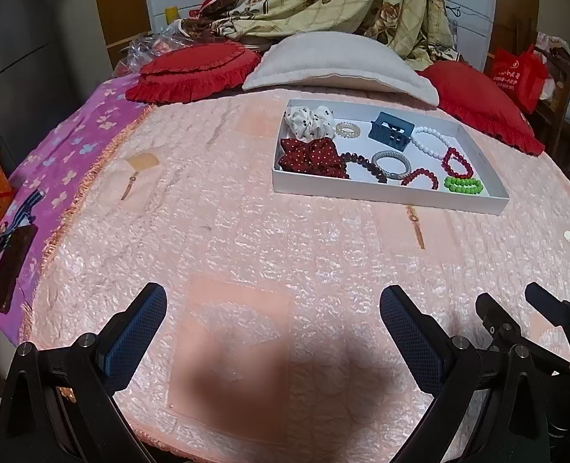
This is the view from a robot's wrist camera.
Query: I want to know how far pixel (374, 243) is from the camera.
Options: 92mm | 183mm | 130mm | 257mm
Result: 257mm
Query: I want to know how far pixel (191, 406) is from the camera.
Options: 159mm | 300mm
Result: 159mm
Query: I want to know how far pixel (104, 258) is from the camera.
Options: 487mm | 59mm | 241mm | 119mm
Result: 241mm
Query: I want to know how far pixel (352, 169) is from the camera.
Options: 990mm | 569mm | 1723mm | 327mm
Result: 327mm
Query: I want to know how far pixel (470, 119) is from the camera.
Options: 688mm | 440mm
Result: 440mm
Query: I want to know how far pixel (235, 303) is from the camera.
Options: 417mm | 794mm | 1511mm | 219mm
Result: 219mm
